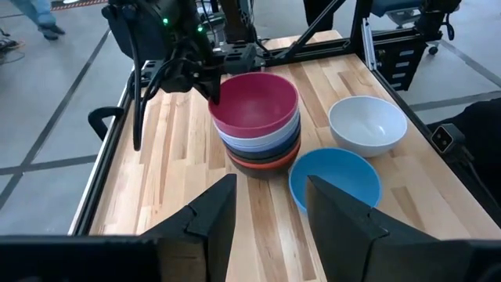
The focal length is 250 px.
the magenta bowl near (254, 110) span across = 0.152 metres
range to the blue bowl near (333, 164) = 0.490 metres
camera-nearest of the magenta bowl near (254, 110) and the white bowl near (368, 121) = the magenta bowl
